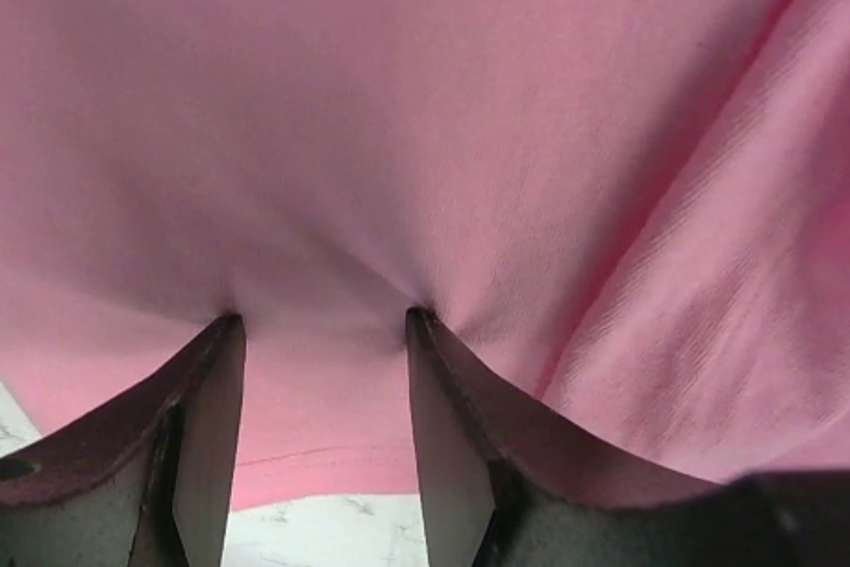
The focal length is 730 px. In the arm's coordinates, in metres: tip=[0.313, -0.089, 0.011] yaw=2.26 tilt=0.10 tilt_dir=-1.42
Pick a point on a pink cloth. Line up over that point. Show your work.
Pink cloth: at (545, 65)
Spot straight below the gripper: (324, 315)
Offset right in the image: about 0.033 m
Offset up in the image: about 0.058 m
Image right, in the arm's axes = (cos(yaw), sin(yaw)) = (cos(2.26), sin(2.26)) = (-0.636, 0.772)
Image up, in the arm's axes = (-sin(yaw), cos(yaw)) = (-0.772, -0.636)
Move = offset right * image right + offset up * image up = 0.033 * (-0.636, 0.772) + 0.058 * (-0.772, -0.636) = (-0.066, -0.011) m
Goal = tip + move = (0.313, -0.089) + (-0.066, -0.011) = (0.247, -0.100) m
Length of the move = sqrt((-0.066)^2 + (-0.011)^2) = 0.067 m
Lined up to begin with (within 0.02 m)? 0.067 >= 0.02, so no
